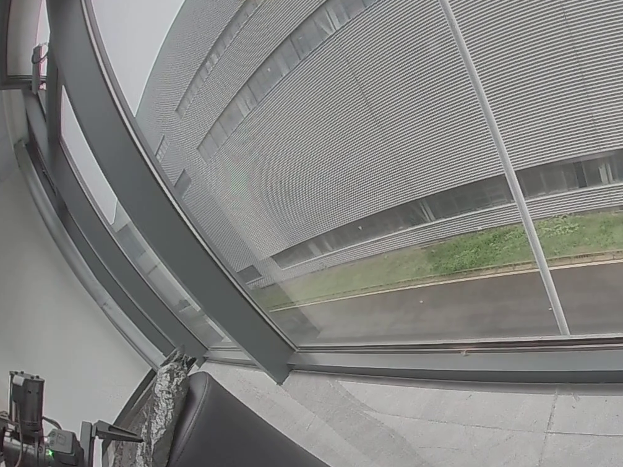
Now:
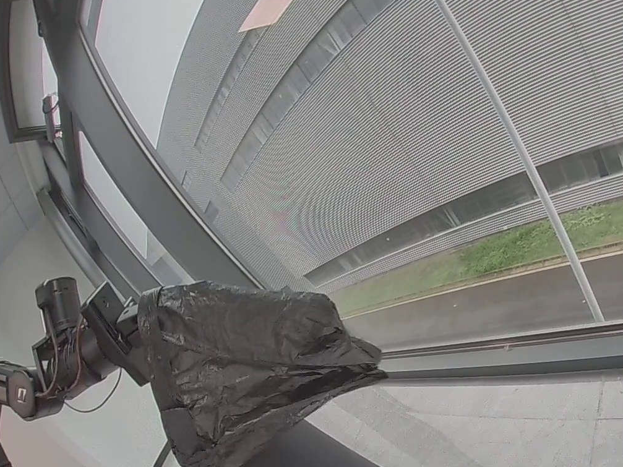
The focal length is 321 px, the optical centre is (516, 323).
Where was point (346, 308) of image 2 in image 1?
[310, 294]
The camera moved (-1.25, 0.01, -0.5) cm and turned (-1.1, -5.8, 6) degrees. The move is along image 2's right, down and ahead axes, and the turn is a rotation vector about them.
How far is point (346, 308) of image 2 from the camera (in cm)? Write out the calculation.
In image 1: (310, 294)
Lens distortion: too large to triangulate
Estimated depth ≈ 97.4 cm
